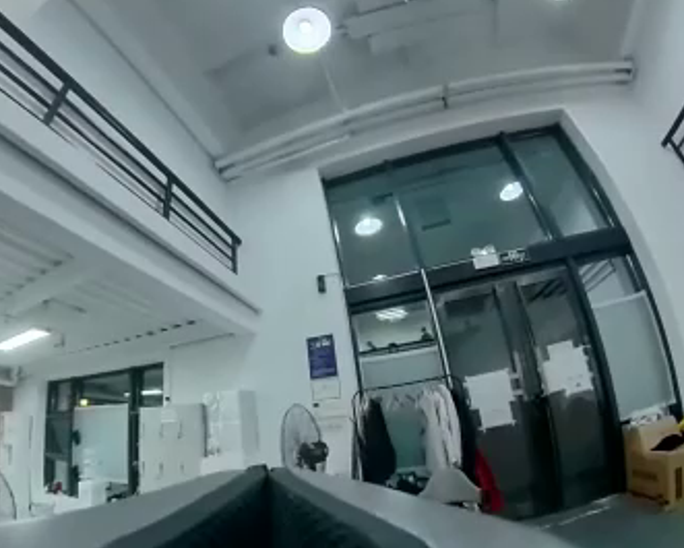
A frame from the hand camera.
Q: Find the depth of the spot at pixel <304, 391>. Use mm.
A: 3192 millimetres
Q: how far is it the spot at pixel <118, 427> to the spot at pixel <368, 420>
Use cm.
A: 389 centimetres
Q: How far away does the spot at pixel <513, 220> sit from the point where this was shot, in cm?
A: 406 centimetres
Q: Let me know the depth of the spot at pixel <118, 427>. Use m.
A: 3.67 metres
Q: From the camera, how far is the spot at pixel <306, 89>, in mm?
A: 4690 millimetres
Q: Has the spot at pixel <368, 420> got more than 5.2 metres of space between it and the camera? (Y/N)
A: N
